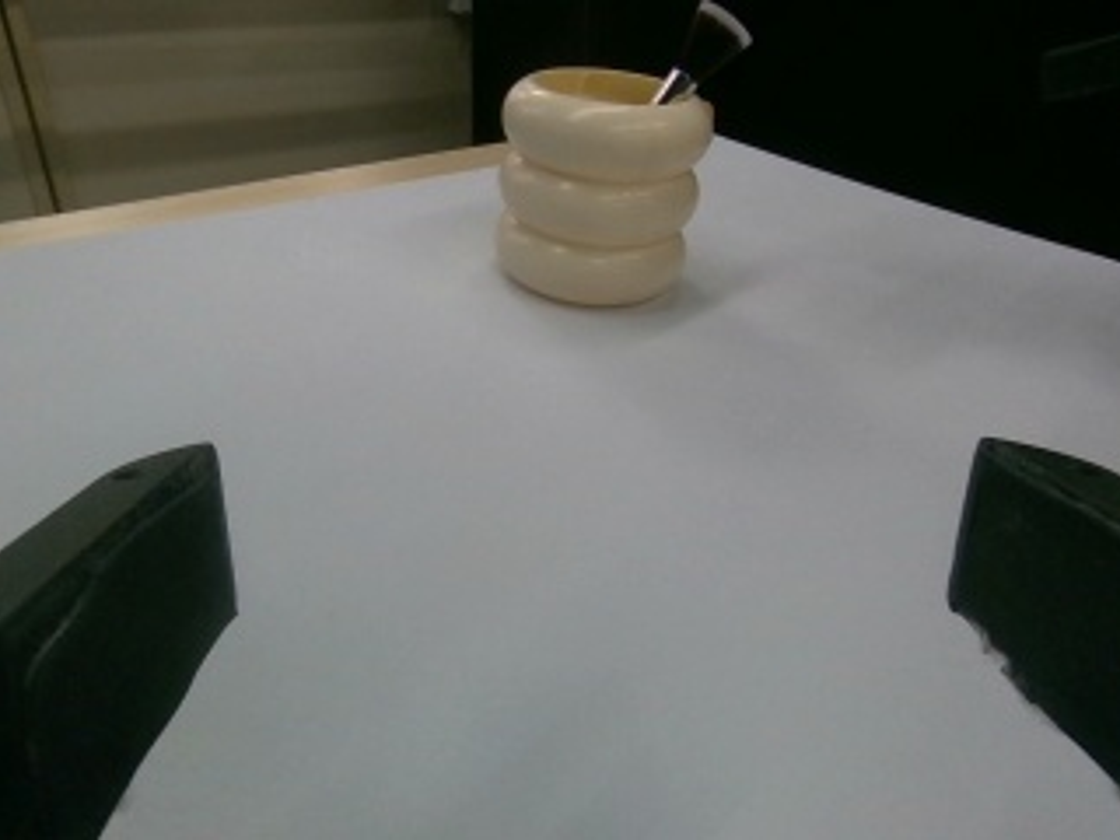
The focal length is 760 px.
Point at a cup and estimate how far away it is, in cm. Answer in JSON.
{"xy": [600, 187], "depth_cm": 35.4}
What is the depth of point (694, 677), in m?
0.209
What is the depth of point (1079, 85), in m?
0.372
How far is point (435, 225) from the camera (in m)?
0.465
